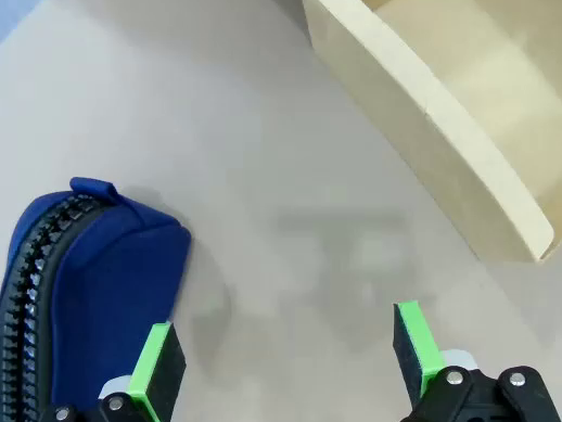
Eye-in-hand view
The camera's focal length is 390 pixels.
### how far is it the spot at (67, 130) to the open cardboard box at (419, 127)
26.6 cm

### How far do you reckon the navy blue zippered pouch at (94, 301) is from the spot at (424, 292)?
19.7 cm

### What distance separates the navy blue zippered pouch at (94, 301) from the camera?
19.3 cm

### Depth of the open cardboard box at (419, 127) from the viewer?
18.6 cm

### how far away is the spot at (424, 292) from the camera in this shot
23.6 cm

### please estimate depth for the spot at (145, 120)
27.6 cm

